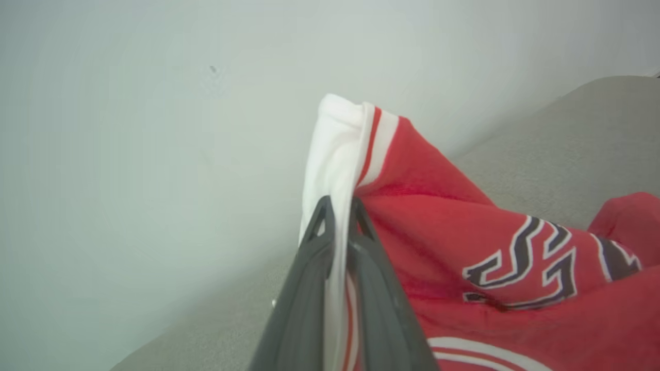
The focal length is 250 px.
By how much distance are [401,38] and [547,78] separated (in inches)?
16.85

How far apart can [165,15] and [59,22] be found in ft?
0.373

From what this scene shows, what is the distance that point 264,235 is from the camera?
48.3cm

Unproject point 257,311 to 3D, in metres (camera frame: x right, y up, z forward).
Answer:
(-0.087, -0.164, 0.307)

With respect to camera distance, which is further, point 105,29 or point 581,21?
point 581,21

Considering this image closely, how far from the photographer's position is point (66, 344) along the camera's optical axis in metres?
0.436

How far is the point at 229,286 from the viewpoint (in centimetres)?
50.5

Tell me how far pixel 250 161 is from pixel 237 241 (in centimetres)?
16.3

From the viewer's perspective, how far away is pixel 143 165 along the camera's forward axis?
14.13 inches

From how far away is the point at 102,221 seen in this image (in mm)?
370

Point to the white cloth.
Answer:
[338,170]

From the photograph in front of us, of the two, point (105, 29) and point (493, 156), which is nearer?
point (105, 29)

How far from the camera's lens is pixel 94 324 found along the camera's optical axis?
1.439 ft

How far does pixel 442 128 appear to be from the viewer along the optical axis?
52.4 cm

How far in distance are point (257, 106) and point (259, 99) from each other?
10 mm

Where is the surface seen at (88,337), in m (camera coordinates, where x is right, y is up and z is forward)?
(-0.453, -0.302, 0.446)

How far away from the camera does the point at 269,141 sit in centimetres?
40.7

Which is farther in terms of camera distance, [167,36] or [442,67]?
[442,67]
